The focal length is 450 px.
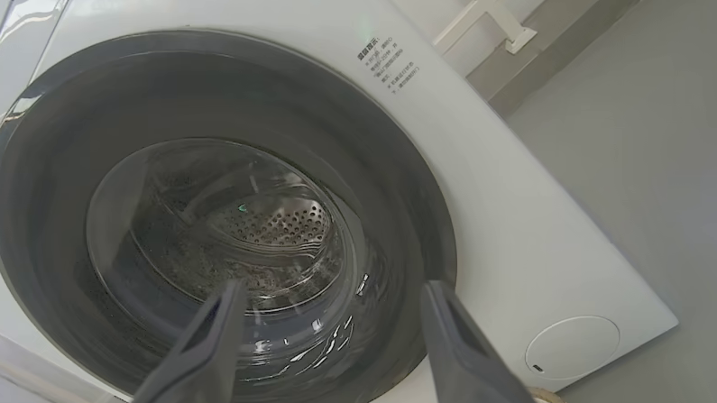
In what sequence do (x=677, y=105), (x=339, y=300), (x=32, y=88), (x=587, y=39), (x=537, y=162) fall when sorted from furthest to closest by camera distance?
(x=587, y=39), (x=677, y=105), (x=339, y=300), (x=537, y=162), (x=32, y=88)

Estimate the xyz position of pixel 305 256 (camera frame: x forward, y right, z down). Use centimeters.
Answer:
(53.1, -6.6, 6.6)

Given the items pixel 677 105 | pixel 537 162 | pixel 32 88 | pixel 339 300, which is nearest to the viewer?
pixel 32 88

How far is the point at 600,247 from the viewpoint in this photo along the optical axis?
473 millimetres

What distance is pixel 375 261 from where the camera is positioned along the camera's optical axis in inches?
18.20

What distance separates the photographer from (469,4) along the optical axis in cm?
125.2

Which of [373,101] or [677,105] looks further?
[677,105]

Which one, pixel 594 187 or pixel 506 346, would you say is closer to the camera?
pixel 506 346

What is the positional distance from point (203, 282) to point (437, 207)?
325mm

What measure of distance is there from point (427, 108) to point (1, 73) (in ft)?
1.236

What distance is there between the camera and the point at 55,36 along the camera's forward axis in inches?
14.39

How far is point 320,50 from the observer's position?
1.241 feet

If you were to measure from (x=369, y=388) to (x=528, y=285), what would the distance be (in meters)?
0.218

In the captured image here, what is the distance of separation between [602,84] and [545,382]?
703mm

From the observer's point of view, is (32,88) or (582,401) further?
(582,401)

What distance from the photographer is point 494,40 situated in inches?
51.85

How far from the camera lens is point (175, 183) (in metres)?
0.468

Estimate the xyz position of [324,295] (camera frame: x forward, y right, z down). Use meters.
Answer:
(0.532, -0.043, 0.114)

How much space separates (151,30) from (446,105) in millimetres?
253

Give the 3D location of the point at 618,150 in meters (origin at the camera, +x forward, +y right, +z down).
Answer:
(0.841, 0.457, -0.089)

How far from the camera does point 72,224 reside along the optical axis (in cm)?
43.5

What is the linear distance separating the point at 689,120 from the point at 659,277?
0.990 feet

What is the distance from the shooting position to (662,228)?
26.12 inches
